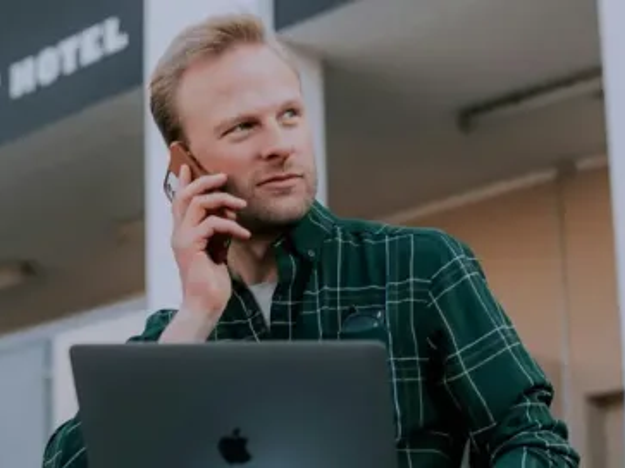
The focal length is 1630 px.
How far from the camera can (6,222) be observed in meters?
8.04

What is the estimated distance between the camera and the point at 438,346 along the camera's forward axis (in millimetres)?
1654

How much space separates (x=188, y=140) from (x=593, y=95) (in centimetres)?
446

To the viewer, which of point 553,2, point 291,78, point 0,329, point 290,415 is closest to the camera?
point 290,415

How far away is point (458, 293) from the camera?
165 cm

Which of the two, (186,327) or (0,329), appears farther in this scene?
(0,329)

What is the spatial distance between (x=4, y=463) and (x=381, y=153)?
6.45ft

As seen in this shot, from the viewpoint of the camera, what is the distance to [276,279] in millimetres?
1760

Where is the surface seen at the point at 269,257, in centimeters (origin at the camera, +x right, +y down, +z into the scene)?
(-5, 3, 179)

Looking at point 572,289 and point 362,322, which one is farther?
point 572,289

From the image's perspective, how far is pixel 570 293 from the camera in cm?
688

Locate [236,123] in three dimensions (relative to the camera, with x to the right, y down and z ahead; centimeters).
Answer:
(-8, -12, 176)

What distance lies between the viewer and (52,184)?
7.40 metres

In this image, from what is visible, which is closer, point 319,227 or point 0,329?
point 319,227

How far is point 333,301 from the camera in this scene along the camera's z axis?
1701 millimetres

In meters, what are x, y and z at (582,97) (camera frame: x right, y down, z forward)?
(1.03, -0.52, 6.15)

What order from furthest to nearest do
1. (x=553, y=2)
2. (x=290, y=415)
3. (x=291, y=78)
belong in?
(x=553, y=2), (x=291, y=78), (x=290, y=415)

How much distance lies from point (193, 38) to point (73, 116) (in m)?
4.74

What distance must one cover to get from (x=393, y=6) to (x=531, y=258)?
6.95 ft

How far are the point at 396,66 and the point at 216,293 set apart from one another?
412 centimetres

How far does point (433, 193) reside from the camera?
7.32 meters

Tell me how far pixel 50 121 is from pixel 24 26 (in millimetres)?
529

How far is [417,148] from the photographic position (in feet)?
22.0
